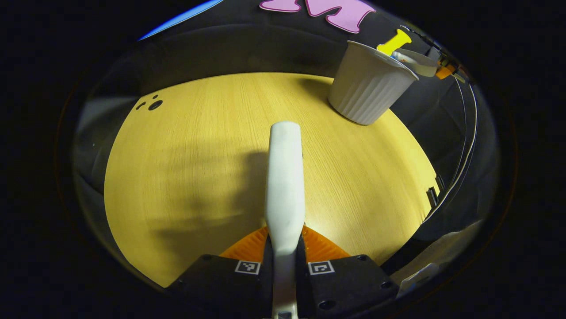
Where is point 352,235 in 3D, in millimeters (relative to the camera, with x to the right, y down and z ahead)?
(124, 147, 200)

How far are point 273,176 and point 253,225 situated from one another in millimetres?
111

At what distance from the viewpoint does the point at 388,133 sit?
1.283 feet

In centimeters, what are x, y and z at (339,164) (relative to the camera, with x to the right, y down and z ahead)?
(11.6, 0.5, 27.4)

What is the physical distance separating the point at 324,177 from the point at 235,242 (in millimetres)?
196

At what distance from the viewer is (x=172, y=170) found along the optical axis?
0.650 feet

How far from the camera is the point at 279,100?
350 mm

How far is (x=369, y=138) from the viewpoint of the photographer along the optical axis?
346 millimetres

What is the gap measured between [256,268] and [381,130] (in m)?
0.522

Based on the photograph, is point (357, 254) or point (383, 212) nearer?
point (357, 254)

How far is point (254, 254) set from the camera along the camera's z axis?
0.289 ft

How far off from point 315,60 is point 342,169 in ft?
1.590

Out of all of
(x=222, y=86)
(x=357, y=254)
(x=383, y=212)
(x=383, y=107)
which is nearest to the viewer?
(x=357, y=254)

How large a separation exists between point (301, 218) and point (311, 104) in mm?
359

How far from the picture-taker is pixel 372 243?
19.3cm

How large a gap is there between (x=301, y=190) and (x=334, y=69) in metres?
0.625

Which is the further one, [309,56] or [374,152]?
[309,56]

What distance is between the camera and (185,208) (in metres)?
0.174

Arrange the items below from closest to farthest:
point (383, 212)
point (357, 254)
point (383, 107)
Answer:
point (357, 254)
point (383, 212)
point (383, 107)

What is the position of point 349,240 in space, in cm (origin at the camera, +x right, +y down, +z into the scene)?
(11.7, 15.6, 19.4)

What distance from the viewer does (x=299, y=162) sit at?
0.460ft

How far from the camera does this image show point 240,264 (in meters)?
0.068

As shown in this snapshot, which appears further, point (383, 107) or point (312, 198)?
point (383, 107)
